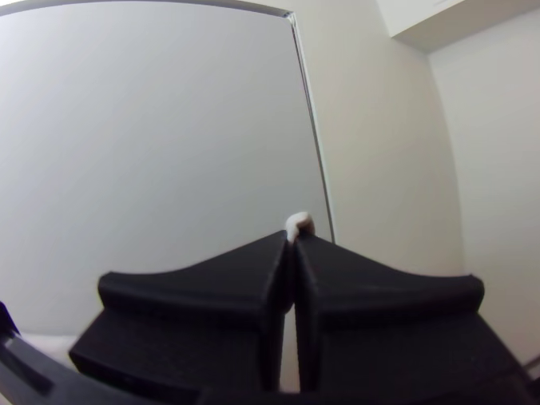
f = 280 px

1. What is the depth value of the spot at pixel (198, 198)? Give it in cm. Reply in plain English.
About 62 cm from the camera.
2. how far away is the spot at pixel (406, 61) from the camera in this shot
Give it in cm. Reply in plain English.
Maybe 108 cm.
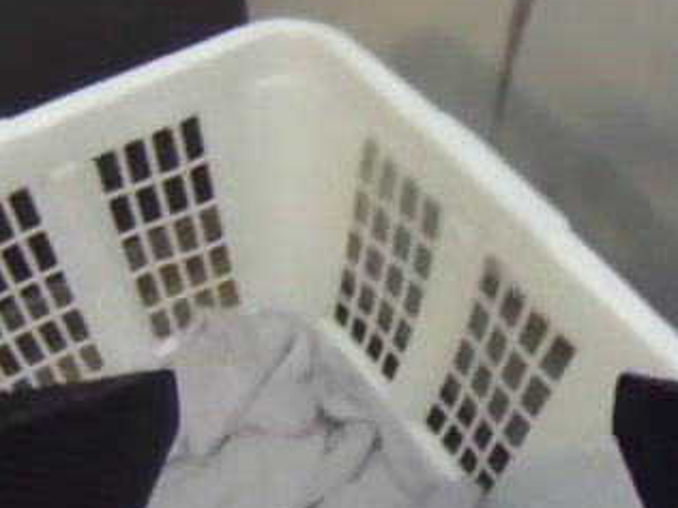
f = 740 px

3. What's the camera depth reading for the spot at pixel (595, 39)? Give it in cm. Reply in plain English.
It's 57 cm away.
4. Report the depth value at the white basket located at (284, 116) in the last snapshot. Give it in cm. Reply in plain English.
Estimated at 52 cm.
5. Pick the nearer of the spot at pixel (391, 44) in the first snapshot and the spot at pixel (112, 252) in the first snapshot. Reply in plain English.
That's the spot at pixel (112, 252) in the first snapshot.
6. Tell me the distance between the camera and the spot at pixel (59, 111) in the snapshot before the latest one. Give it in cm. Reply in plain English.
Estimated at 45 cm.
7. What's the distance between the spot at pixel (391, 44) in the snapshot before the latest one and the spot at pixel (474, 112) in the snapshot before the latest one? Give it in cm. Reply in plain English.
~58 cm
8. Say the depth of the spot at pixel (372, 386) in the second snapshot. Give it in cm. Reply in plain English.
That's 59 cm.
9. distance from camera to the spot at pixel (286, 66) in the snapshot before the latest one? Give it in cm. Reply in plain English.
Estimated at 73 cm.
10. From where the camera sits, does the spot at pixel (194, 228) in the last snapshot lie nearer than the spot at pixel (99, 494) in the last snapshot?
nope
